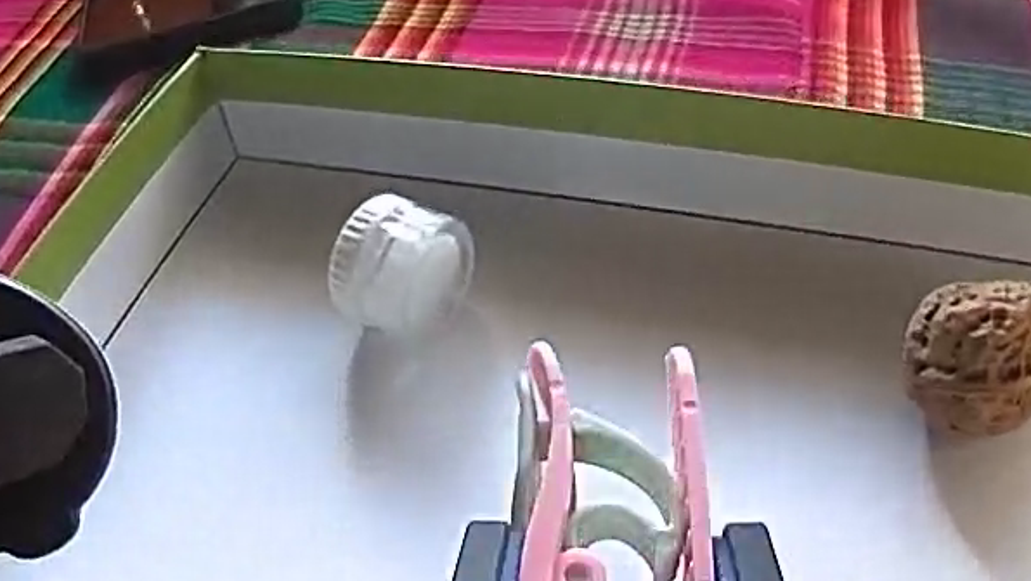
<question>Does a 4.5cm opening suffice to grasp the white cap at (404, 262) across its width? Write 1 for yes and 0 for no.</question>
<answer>1</answer>
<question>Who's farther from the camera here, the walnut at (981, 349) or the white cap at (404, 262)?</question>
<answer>white cap</answer>
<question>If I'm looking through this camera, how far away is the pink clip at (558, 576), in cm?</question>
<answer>11.2</answer>
